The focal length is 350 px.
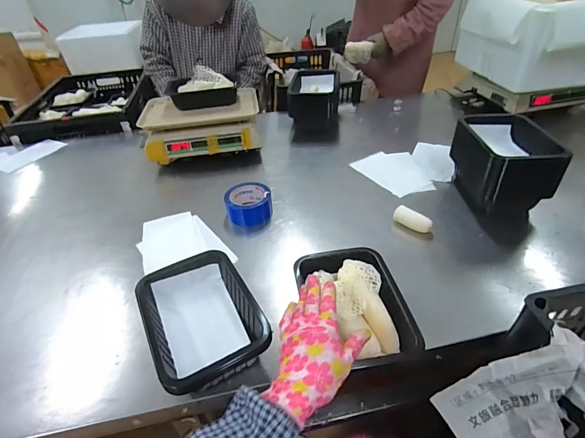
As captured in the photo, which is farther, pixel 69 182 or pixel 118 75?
pixel 118 75

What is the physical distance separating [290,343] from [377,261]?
242 millimetres

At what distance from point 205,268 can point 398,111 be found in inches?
37.84

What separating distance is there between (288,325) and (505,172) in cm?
54.6

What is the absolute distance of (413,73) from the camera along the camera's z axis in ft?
4.969

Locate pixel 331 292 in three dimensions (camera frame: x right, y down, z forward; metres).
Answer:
(0.054, 0.100, 0.479)

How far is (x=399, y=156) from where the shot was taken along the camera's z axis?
39.48 inches

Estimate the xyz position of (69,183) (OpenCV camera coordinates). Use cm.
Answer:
(-64.9, -10.4, 102.2)

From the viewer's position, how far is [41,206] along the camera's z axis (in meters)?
0.946

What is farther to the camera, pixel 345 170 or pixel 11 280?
pixel 345 170

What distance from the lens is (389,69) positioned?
1508 millimetres

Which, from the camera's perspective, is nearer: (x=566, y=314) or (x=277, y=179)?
(x=566, y=314)

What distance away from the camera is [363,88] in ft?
5.029

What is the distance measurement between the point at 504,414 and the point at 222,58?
4.744ft

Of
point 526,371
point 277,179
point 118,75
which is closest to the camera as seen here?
point 526,371

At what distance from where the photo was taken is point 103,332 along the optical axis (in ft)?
2.530

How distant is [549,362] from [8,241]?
1.056 m

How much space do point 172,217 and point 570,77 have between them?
3.801 feet

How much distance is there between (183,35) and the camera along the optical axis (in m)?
1.363

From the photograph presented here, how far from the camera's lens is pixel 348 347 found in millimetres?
421

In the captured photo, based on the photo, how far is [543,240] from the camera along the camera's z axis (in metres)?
0.715

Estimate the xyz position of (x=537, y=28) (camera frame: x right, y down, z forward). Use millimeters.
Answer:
(629, -490, 902)

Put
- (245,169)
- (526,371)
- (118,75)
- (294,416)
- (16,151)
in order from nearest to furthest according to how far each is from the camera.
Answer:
(294,416) < (526,371) < (245,169) < (16,151) < (118,75)
